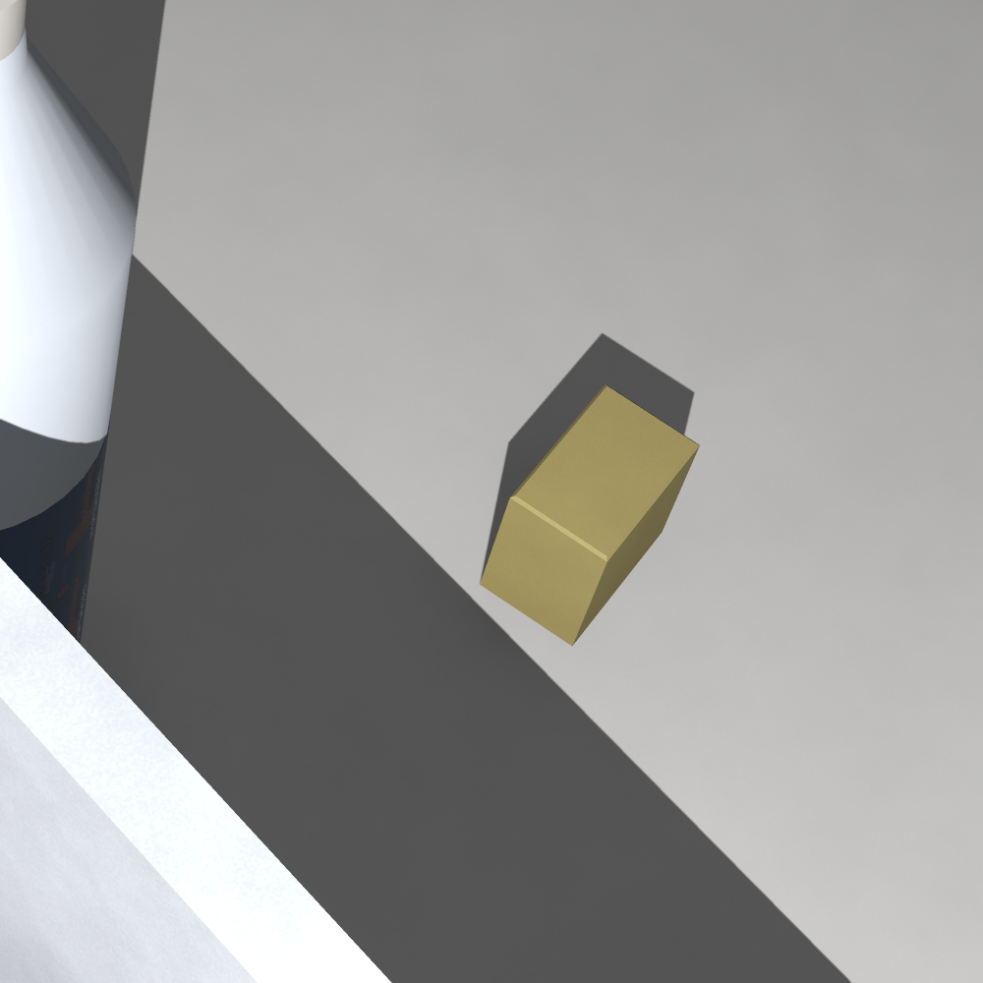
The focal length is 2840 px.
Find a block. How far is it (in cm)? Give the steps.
Pixel: (588, 514)
Edges: (513, 607), (660, 420)
Span in pixels = sqrt((660 - 513)^2 + (607 - 420)^2) = 238 px
True span: about 7.6 cm
Depth = focal length * true span / span in pixels = 2840 * 7.6 / 238 = 90.7 cm
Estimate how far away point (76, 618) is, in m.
0.788
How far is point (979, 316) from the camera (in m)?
1.011
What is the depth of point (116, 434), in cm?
91.5
